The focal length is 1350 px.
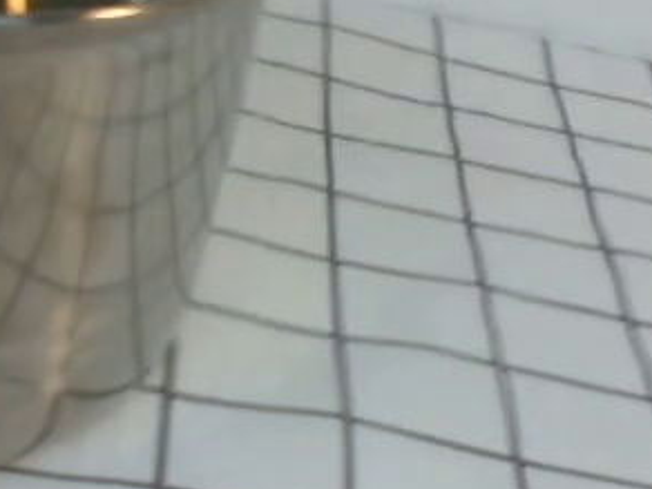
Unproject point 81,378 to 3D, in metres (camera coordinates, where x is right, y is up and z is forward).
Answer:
(-0.057, -0.031, 0.313)

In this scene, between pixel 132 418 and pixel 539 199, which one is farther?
pixel 539 199

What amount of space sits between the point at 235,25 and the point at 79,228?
5.3cm

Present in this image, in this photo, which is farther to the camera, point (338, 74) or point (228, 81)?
point (338, 74)

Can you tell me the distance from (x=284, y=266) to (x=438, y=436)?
0.245 feet

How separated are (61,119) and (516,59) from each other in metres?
0.323

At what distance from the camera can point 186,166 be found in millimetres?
301

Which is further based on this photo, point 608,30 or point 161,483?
point 608,30

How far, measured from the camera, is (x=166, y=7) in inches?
9.82

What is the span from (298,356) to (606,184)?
0.544 feet

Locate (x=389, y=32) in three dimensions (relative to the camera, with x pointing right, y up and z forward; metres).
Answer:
(0.024, 0.082, 0.539)

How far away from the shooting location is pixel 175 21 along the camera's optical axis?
0.843ft

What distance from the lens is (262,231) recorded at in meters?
0.415

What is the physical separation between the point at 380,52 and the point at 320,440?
0.217 m

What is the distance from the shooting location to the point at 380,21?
544mm

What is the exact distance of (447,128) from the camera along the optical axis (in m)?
0.493

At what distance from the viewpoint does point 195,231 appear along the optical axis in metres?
0.329

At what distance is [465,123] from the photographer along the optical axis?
0.499 m

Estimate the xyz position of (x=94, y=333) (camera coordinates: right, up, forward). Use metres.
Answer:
(-0.053, -0.020, 0.307)

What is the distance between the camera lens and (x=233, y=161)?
0.442 m

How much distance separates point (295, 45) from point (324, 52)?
1.1 centimetres
